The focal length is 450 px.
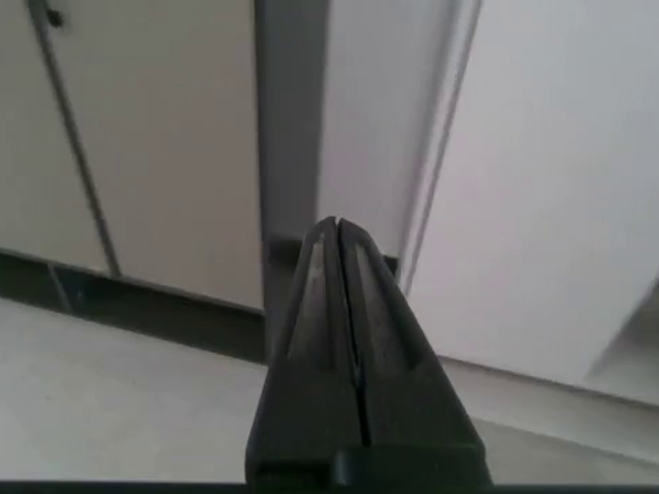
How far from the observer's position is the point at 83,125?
0.413 meters

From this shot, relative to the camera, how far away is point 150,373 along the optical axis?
0.582m

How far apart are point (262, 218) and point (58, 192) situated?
23.4cm

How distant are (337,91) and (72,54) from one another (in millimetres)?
328

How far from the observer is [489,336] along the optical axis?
1.680ft

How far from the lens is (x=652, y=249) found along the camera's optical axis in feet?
1.302

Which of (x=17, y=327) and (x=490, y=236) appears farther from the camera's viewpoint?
(x=17, y=327)

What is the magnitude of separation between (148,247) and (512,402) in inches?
19.48

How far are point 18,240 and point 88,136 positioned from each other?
0.744ft

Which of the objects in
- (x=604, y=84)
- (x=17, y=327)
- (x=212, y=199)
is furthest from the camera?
(x=17, y=327)

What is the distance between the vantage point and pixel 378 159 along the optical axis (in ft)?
2.144

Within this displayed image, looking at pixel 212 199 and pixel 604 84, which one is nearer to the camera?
pixel 604 84

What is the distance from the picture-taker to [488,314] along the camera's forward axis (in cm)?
48.9

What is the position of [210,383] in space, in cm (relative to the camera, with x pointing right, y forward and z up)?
(-15.7, 57.8, -18.0)

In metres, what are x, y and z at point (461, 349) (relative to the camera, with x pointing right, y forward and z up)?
(0.155, 0.536, -0.121)

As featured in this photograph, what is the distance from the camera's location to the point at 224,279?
52.3 centimetres

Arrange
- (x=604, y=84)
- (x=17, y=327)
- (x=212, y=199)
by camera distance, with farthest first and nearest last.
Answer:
1. (x=17, y=327)
2. (x=212, y=199)
3. (x=604, y=84)

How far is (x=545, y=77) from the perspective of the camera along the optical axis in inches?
12.68

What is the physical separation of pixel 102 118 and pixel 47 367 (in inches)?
14.81

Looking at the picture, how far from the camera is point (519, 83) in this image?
327mm

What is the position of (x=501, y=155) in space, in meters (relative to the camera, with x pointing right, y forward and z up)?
(0.136, 0.366, 0.073)

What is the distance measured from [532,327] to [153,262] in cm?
43.5
